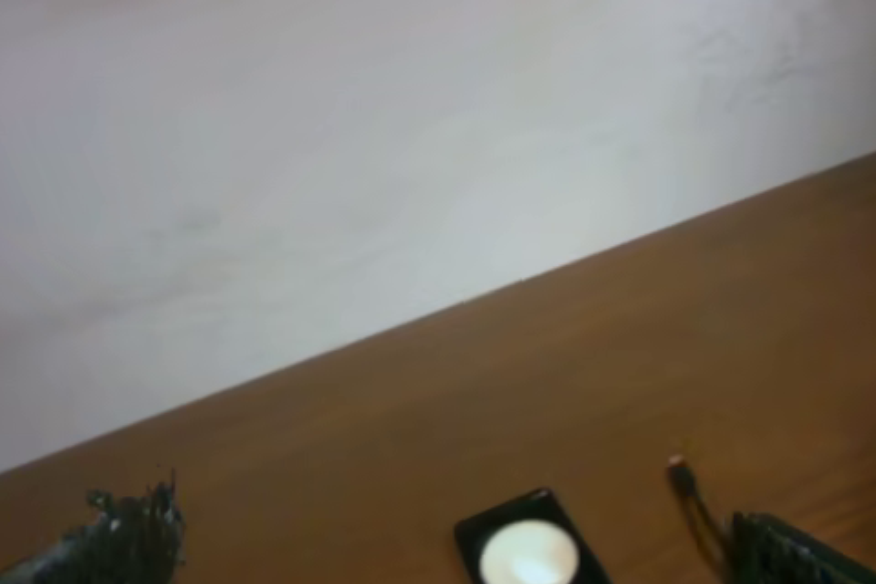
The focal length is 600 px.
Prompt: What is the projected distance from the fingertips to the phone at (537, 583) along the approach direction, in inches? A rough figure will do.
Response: 6 inches along the approach axis.

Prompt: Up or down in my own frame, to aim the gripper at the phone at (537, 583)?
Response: Shift down.

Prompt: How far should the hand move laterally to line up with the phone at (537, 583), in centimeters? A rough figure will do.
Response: Probably 4 centimeters to the right.

